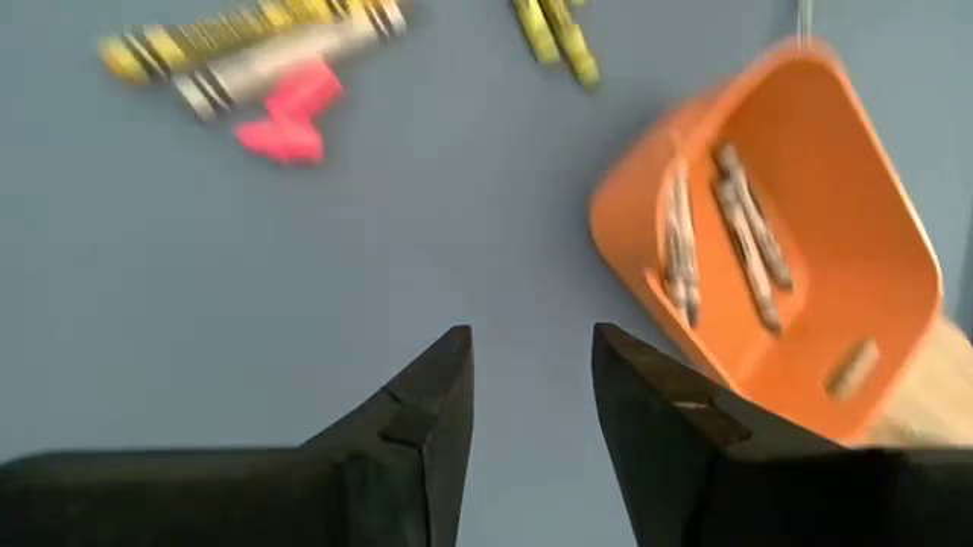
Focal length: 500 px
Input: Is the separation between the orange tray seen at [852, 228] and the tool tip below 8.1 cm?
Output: No.
